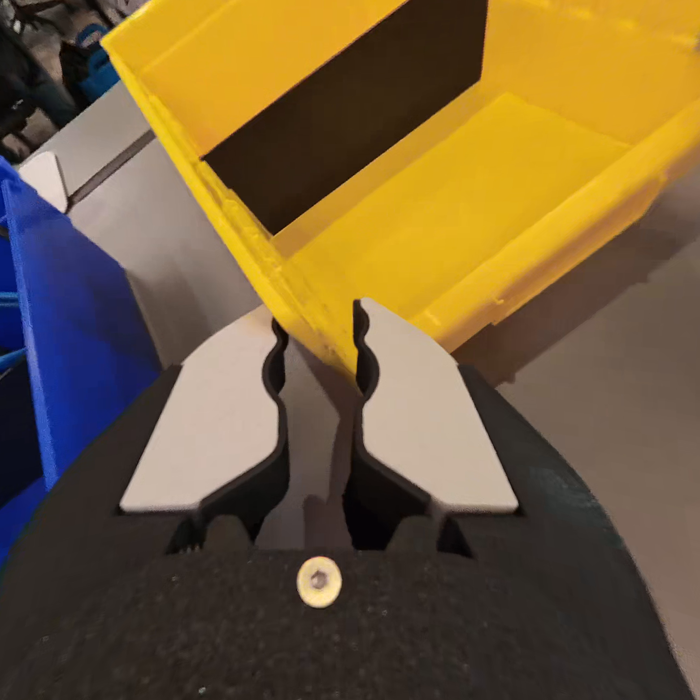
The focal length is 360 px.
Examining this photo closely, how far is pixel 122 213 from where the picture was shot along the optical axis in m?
0.32

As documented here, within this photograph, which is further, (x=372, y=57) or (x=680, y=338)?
(x=372, y=57)

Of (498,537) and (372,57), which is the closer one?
(498,537)

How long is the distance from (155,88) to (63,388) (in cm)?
23.8

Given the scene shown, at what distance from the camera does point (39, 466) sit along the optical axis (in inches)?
8.95

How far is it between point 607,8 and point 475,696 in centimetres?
25.7

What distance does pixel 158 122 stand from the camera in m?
0.16

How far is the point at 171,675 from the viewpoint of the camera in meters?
0.04

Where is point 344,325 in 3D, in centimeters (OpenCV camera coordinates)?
(-0.5, -1.5, 20.9)

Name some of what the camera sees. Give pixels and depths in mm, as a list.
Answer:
- empty yellow bin (430, 189): 227 mm
- blue bin (71, 319): 168 mm
- black divider (360, 86): 201 mm

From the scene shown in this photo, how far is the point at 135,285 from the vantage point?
11.02 inches

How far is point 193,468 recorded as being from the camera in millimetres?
68

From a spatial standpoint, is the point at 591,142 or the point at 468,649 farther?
the point at 591,142

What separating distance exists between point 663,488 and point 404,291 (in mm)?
137

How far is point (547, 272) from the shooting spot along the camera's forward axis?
0.15 metres

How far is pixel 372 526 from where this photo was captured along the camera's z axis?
0.566ft

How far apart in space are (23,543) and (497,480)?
80 mm

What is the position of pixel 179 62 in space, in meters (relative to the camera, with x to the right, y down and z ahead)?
(-0.125, -0.211, 0.243)
